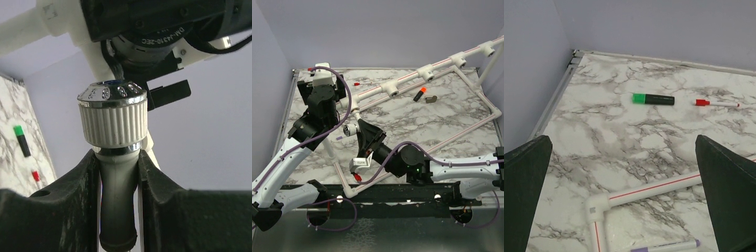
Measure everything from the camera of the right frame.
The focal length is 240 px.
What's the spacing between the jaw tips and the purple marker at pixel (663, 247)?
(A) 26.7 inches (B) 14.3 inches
(B) 14.3 inches
